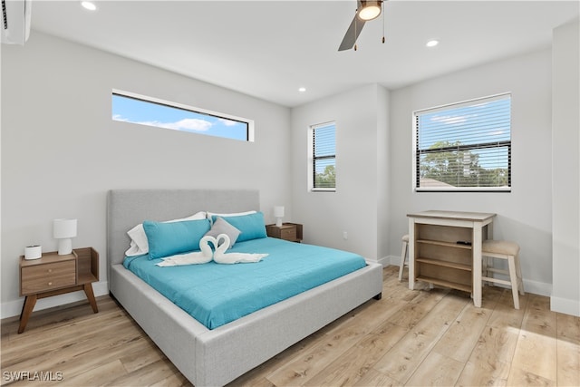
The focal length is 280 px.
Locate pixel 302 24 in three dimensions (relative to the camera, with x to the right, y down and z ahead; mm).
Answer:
(113, -1570, 2570)

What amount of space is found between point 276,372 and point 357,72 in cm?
345

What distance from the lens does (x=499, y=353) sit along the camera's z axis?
2.00 metres

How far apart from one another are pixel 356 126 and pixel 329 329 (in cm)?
297

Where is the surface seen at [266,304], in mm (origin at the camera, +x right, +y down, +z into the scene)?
(-164, 783, 1965)

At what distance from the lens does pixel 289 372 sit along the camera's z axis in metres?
1.81

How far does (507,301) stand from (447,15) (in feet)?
9.47

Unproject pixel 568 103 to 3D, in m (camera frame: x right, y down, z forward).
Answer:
(2.61, -0.84, 2.59)

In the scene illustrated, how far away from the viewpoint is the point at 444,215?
3.14 meters

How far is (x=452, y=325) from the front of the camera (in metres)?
2.42

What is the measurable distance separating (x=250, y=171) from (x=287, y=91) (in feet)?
4.57

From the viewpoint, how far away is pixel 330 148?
4.78m

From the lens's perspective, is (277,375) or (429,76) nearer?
(277,375)

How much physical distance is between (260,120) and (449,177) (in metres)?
3.00

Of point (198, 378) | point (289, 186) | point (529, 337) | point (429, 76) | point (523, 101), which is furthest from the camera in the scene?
point (289, 186)

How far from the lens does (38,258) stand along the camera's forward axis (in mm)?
2482

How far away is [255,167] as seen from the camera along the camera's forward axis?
459cm

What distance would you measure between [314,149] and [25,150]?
3810 millimetres

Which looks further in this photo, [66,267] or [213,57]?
[213,57]

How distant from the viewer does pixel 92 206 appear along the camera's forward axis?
298cm

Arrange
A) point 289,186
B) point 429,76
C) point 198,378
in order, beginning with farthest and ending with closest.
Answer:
point 289,186, point 429,76, point 198,378

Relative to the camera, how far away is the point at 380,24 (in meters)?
2.57

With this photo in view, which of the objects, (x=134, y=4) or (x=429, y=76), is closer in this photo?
(x=134, y=4)
